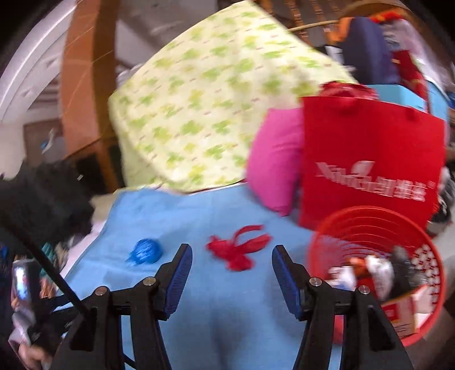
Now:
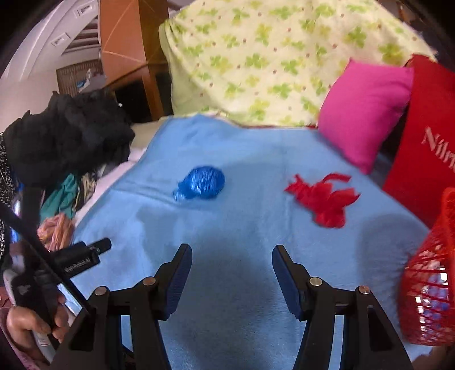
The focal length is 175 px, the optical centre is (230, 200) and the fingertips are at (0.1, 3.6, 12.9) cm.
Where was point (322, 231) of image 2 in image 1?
[234, 275]
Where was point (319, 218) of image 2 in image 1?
[229, 266]
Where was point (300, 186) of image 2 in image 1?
[215, 244]
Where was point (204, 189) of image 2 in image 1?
[147, 257]
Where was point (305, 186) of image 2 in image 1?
[219, 243]
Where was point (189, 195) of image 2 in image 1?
[138, 261]
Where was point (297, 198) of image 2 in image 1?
[215, 253]
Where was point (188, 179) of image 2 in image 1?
[136, 249]
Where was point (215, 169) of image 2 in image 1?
[153, 240]
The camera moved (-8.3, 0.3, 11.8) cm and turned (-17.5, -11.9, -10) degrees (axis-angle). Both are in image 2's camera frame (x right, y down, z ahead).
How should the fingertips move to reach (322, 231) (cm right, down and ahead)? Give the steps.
In image 1: (234, 275)
Lens distortion: too large to triangulate
Depth ≈ 24.8 cm
Right of the camera ≈ 14.6 cm
Down from the camera ≈ 4.9 cm
From the fingertips = (right, down, depth) − fingertips = (14.6, 4.9, 24.8) − (0.1, 3.6, 12.9) = (14.5, 1.3, 11.9) cm
Between the fingers? no
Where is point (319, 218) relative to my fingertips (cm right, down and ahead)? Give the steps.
In image 1: (229, 266)
Lens distortion: too large to triangulate
Depth ≈ 24.7 cm
Right of the camera ≈ 14.0 cm
Down from the camera ≈ 2.8 cm
From the fingertips = (right, down, depth) − fingertips = (14.0, 2.8, 24.7) − (0.1, 3.6, 12.9) = (13.9, -0.8, 11.8) cm
Between the fingers? no
